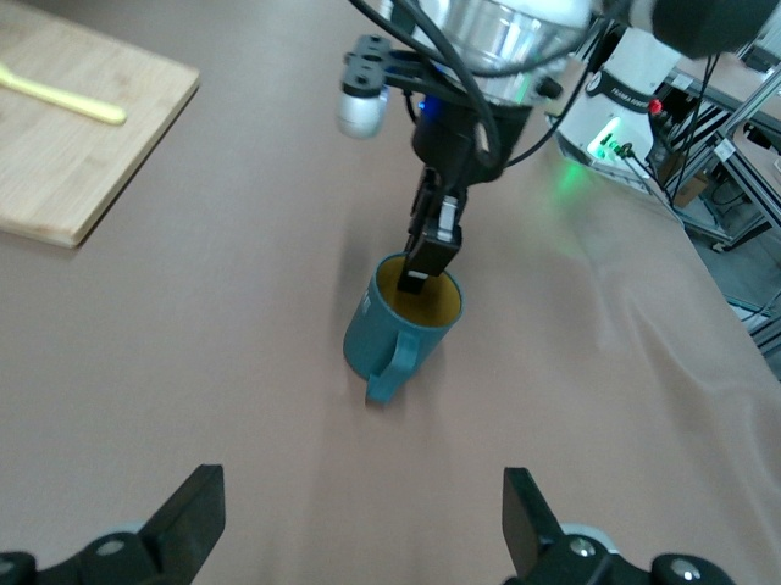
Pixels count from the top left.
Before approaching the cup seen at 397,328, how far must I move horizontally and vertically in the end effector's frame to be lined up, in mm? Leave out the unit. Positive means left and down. (-12, -22)
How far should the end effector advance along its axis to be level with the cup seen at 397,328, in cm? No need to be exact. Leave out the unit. 20
